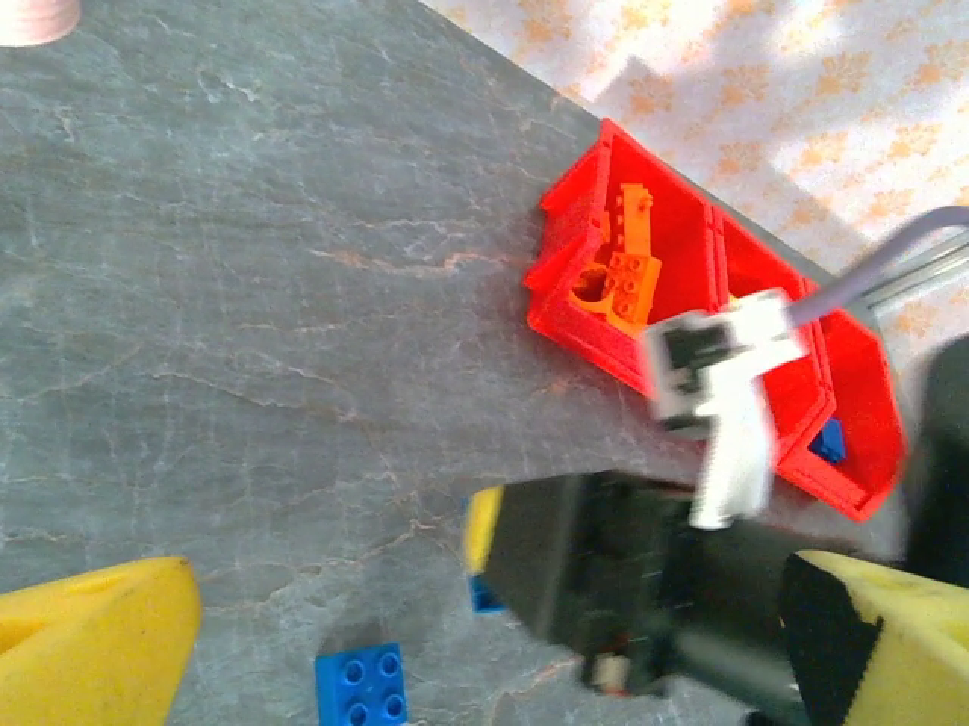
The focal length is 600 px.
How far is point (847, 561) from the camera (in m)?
0.085
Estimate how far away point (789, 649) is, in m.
0.092
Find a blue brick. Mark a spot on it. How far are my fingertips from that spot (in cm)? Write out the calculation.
Where the fingertips would meet: pixel (484, 584), depth: about 9.4 cm
Blue brick: pixel (358, 681), depth: about 24.2 cm
Forward = object depth - fingertip depth = 24.2 - 9.4 = 14.8 cm
Right of the fingertips: about -5.0 cm
Down from the fingertips: about 9.5 cm
Total distance = sqrt(forward^2 + right^2 + down^2) = sqrt(14.8^2 + (-5.0)^2 + 9.5^2) = 18.3 cm
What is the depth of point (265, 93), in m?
0.381
